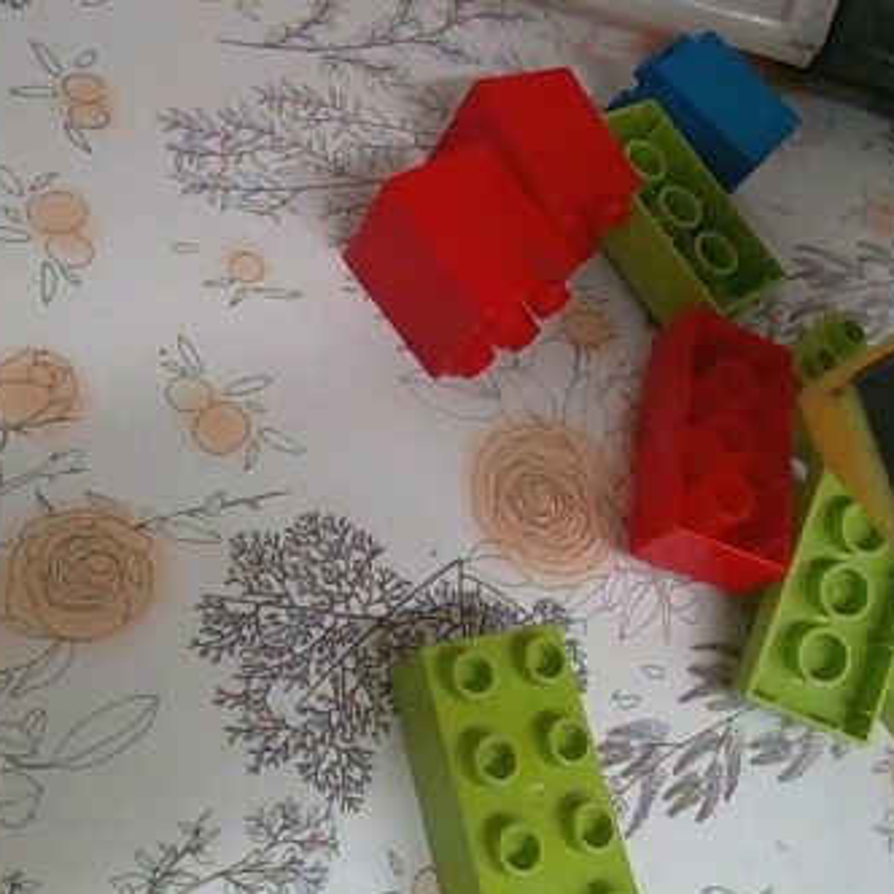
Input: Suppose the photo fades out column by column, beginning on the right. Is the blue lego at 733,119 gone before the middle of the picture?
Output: Yes.
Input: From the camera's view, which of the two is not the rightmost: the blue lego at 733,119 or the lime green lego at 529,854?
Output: The lime green lego.
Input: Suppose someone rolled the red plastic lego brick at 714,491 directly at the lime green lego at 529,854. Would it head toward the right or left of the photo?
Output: Left.
